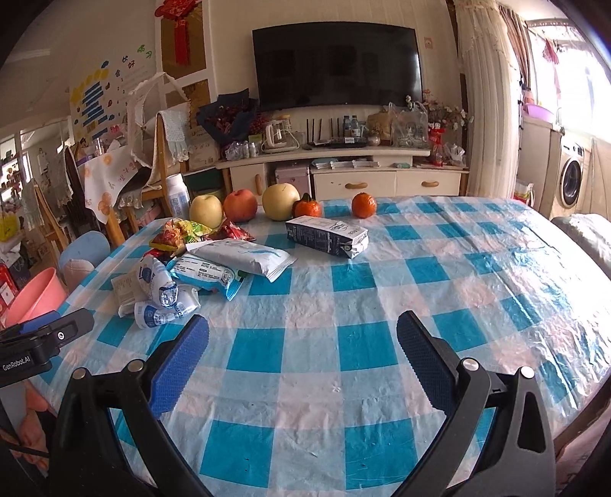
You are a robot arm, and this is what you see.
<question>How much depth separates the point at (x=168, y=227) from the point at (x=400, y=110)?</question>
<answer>around 968 millimetres</answer>
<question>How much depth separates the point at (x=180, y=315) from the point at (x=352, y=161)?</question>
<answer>around 1196 millimetres</answer>
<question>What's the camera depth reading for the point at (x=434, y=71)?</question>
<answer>around 1199 millimetres</answer>
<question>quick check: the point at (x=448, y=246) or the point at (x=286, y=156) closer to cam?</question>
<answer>the point at (x=448, y=246)</answer>
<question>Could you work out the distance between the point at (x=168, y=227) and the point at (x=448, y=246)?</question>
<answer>around 446 millimetres</answer>
